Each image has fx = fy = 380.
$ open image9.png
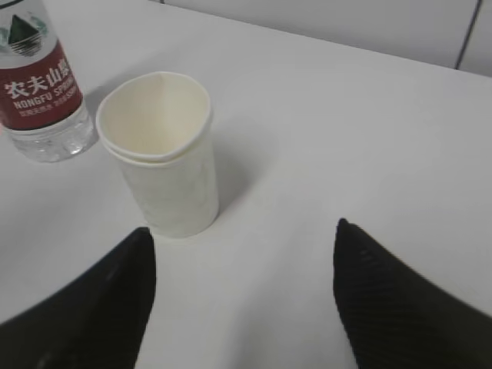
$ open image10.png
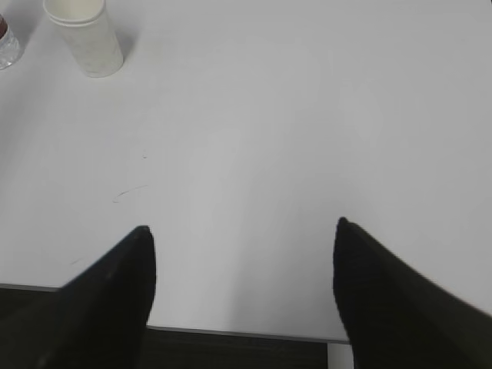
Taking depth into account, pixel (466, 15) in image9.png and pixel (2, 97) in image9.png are 42.8 centimetres apart.
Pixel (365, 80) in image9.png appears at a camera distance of 39.8 centimetres.
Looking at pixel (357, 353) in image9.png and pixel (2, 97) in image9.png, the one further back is pixel (2, 97) in image9.png.
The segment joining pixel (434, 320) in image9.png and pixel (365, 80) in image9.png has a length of 36.2 centimetres.
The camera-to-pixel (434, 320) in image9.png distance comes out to 7.0 centimetres.
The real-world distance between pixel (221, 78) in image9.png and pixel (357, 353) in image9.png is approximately 34.8 centimetres.
